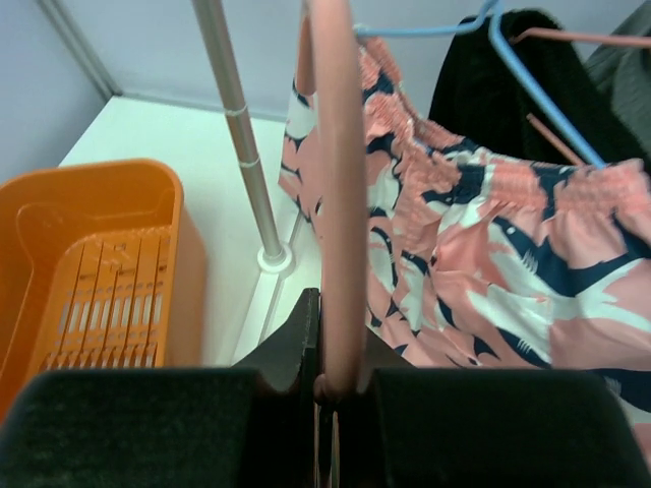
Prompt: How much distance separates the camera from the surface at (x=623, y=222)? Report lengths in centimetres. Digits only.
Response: 20.7

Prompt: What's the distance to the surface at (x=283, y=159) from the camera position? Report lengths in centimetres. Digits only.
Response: 52.8

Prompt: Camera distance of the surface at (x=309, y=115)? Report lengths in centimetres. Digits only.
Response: 43.6

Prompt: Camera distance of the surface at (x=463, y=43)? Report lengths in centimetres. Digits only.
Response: 36.7

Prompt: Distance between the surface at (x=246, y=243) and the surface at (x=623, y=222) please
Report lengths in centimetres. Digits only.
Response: 53.3

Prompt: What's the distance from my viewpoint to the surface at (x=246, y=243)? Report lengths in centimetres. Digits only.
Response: 65.4

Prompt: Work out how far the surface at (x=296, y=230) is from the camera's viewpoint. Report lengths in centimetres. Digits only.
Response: 66.4

